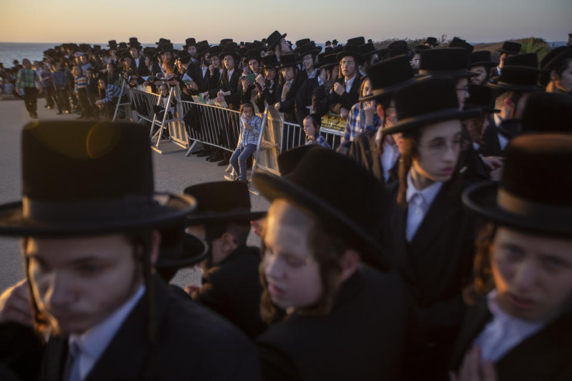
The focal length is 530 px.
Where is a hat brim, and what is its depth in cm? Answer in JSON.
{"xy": [323, 214], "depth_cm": 103.5}
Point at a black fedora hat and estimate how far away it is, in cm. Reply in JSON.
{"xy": [335, 199], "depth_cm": 110.9}
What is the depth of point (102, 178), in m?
0.982
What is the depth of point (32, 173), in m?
0.967
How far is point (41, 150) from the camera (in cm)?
95.9
